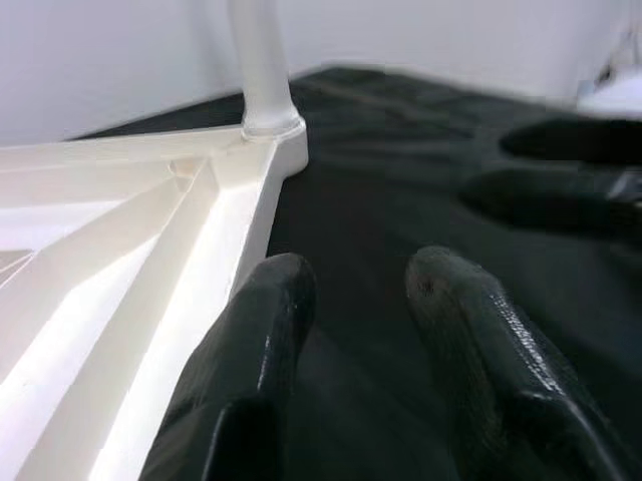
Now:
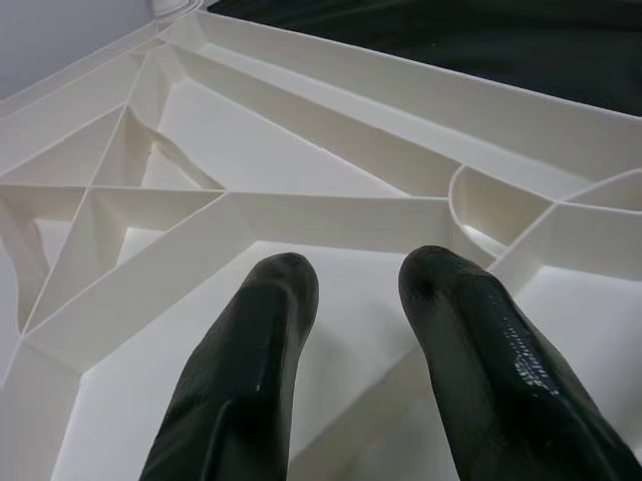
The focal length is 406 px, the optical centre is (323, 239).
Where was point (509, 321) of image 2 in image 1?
on the gripper
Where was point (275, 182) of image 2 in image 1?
hidden
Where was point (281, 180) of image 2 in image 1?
hidden
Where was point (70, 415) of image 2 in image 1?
out of view
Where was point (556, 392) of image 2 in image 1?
on the gripper
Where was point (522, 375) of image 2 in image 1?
on the gripper
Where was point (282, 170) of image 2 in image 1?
hidden
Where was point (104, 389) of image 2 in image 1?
out of view
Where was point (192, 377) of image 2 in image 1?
on the gripper
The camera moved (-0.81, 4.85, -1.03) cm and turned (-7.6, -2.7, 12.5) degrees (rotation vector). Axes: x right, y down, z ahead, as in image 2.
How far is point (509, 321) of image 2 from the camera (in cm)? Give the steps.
Same point in image 1: it moves with the camera, so can't triangulate
Depth: about 6.2 cm
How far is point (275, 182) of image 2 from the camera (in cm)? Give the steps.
Same point in image 1: hidden, so can't triangulate
Depth: about 20.6 cm
